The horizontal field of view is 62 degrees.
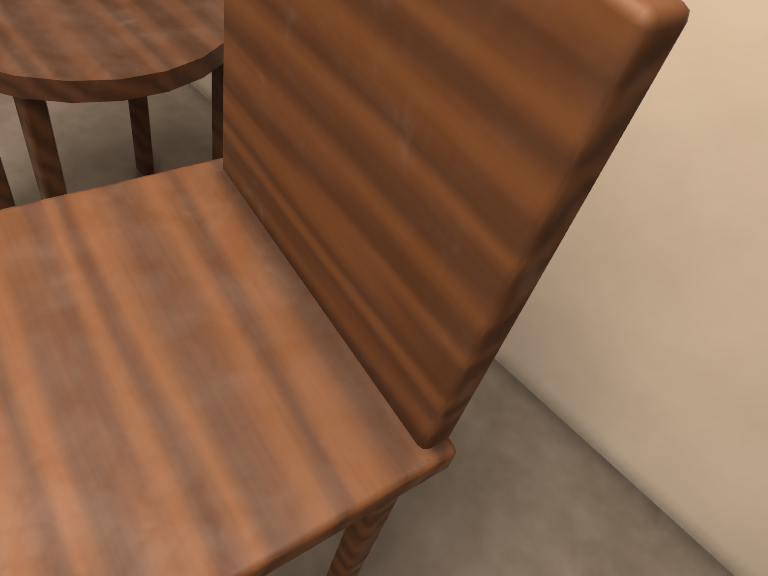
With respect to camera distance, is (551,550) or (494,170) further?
(551,550)

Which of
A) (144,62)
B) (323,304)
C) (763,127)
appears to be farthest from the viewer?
(144,62)

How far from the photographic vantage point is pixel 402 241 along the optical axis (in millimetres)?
459

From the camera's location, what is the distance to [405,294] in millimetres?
479

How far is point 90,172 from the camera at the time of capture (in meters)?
1.325

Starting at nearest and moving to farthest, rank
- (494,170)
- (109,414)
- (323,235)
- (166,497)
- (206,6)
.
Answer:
(494,170), (166,497), (109,414), (323,235), (206,6)

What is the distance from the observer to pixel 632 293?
0.926 meters

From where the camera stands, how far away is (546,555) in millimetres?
984

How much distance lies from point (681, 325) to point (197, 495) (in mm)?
700

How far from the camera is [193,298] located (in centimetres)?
59.6

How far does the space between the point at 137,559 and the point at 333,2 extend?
407 millimetres

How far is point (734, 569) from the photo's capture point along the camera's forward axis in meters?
1.018

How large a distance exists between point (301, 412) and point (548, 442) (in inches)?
27.47

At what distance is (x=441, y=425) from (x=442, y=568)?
527 millimetres

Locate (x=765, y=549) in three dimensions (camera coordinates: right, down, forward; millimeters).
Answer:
(573, 393, 957)

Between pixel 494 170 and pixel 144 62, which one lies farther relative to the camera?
pixel 144 62

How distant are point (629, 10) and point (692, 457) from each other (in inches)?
35.07

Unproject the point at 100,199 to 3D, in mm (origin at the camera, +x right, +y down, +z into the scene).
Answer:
(-291, -91, 654)

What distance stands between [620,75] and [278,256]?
17.08 inches

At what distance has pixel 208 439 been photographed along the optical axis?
1.673 feet

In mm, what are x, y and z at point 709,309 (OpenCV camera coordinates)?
(434, 29, 850)

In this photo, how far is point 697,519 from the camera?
102.7 cm

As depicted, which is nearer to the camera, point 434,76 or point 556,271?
point 434,76
